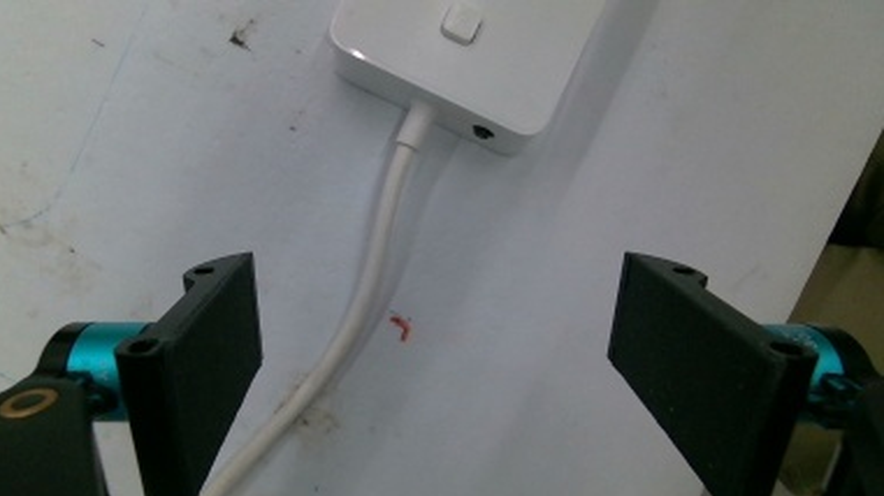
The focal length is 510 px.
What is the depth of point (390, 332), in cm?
20.9
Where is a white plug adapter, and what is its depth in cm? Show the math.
Pixel: (479, 56)
Endpoints: (342, 76), (569, 76)
Apparent size = 569 - 342 = 227 px
Real size ≈ 8.6 cm
Distance = focal length · real size / apparent size = 510 · 8.6 / 227 = 19.3 cm
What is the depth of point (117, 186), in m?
0.207
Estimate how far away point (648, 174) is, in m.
0.209
